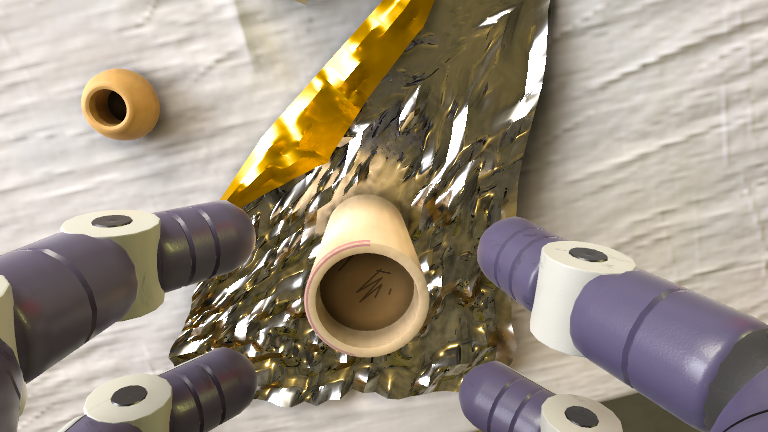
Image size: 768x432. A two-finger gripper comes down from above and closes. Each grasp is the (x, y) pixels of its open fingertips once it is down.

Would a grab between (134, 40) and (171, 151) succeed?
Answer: No

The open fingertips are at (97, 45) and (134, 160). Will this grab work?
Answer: Yes

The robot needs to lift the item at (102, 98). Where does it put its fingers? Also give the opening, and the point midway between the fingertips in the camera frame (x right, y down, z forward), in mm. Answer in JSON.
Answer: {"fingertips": [[109, 45], [144, 156]], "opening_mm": 56, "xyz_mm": [-130, -57, 268]}

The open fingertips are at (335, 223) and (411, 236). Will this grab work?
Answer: No

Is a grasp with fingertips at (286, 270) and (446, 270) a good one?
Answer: Yes

